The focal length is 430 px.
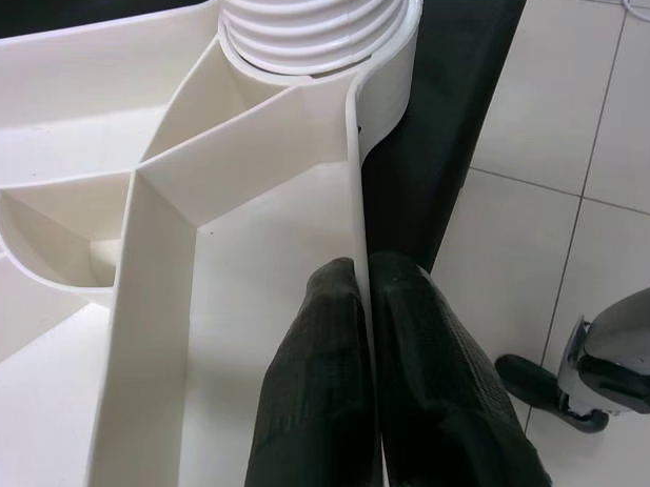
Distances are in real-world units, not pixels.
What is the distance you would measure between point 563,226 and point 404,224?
840mm

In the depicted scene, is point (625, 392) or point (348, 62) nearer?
point (348, 62)

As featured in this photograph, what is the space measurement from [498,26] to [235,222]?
123 millimetres

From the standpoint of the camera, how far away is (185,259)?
150 mm

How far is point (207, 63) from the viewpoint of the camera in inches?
6.51

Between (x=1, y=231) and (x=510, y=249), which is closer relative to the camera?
(x=1, y=231)

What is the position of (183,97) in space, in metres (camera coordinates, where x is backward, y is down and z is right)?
(-0.158, -0.055, -0.053)

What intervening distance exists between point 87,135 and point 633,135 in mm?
1028

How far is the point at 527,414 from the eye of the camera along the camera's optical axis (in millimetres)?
688

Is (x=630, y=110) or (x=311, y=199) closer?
(x=311, y=199)

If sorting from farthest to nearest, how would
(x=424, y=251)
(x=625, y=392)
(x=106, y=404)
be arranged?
(x=625, y=392), (x=424, y=251), (x=106, y=404)

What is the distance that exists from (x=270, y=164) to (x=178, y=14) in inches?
2.73

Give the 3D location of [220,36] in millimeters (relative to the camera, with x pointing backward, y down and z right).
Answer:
(-147, -72, -36)

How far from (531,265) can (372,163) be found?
0.792 m

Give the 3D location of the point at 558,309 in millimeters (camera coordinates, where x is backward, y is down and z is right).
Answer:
(-788, 124, 436)

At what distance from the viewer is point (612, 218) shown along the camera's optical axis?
83.3 cm

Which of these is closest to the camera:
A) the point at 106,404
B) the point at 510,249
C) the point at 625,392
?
the point at 106,404

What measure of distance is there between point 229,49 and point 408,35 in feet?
0.212

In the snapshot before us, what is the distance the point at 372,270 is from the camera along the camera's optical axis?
0.097m

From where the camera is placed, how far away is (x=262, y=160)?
0.481 feet

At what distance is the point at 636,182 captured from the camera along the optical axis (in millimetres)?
846

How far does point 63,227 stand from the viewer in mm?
160

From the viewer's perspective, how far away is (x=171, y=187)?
5.57 inches
